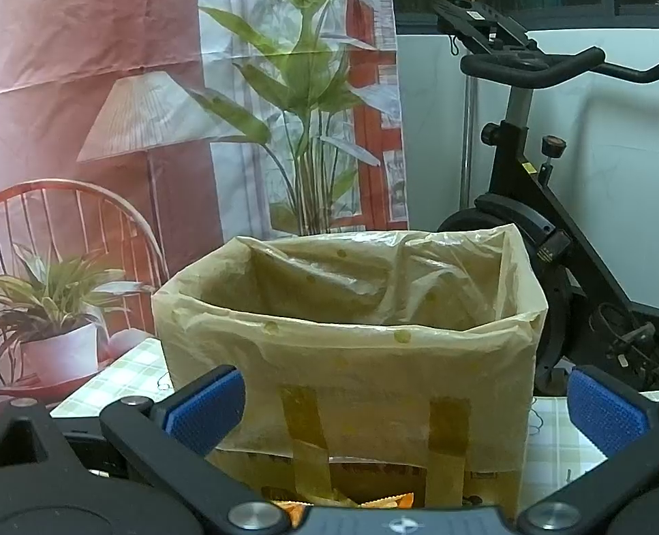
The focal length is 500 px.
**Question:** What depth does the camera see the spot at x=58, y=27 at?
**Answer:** 0.630 m

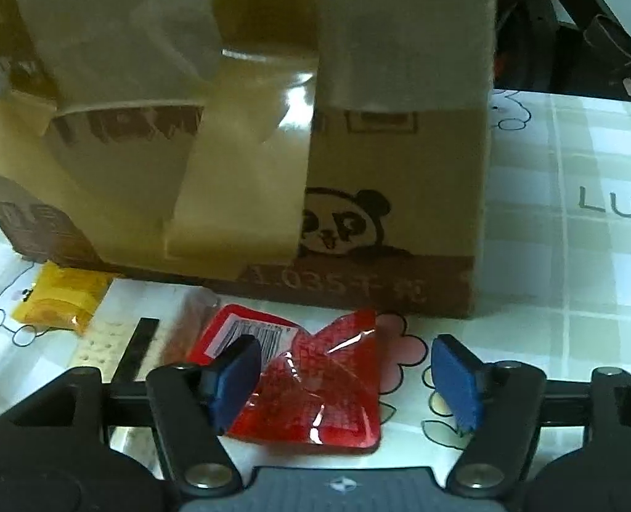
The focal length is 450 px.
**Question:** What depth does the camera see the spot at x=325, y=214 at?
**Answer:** 0.158 m

